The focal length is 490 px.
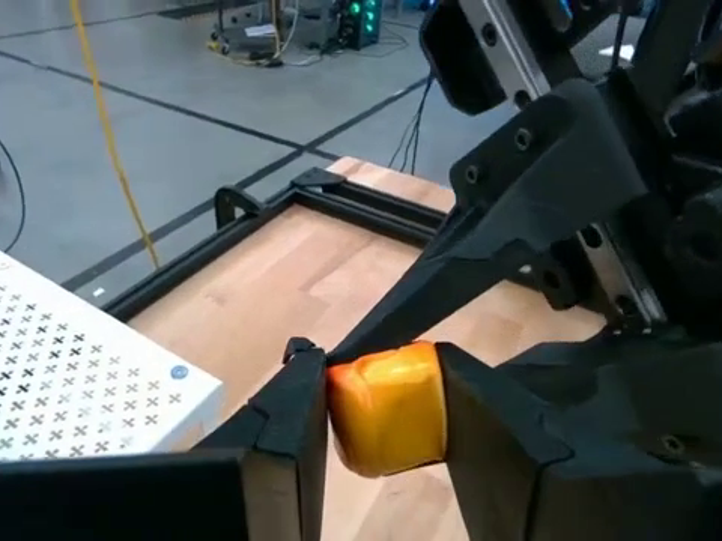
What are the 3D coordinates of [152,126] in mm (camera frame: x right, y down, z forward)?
(-1330, -916, 3040)

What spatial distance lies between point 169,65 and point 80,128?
1421 mm

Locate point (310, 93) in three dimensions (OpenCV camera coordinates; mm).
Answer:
(-387, -1340, 3687)

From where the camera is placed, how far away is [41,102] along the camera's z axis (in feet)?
10.437

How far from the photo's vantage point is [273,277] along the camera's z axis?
0.557 metres

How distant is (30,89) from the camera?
132.30 inches

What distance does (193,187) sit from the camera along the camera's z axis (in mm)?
2466

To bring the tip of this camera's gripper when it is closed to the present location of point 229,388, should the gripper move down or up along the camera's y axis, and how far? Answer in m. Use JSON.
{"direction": "down", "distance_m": 0.085}

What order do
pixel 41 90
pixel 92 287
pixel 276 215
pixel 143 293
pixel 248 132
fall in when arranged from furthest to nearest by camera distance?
pixel 41 90
pixel 248 132
pixel 92 287
pixel 276 215
pixel 143 293

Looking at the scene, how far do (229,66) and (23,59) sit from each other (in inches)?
67.03

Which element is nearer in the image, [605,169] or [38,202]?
[605,169]

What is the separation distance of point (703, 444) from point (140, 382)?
24.8cm

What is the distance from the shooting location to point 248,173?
2.625 metres

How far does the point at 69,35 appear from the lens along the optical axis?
15.065 feet

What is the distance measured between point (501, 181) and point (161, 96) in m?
3.816

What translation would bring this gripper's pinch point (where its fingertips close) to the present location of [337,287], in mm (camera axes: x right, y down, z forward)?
(-32, -1, 442)

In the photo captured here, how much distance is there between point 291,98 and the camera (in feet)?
11.715

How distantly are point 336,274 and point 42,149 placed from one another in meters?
2.834

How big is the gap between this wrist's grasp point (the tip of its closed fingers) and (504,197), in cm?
4.6

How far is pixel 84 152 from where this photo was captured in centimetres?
267.6

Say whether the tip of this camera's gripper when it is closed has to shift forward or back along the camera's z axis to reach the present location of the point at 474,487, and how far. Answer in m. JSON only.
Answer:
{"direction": "back", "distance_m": 0.027}

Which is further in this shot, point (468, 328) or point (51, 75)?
point (51, 75)

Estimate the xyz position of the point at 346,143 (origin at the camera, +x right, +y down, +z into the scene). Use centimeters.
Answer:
(-9.2, -78.2, 300.7)

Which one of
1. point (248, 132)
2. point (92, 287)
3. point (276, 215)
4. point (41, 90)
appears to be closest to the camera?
point (276, 215)

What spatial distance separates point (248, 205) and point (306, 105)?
3057 millimetres

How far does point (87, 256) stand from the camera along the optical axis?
1.953 metres
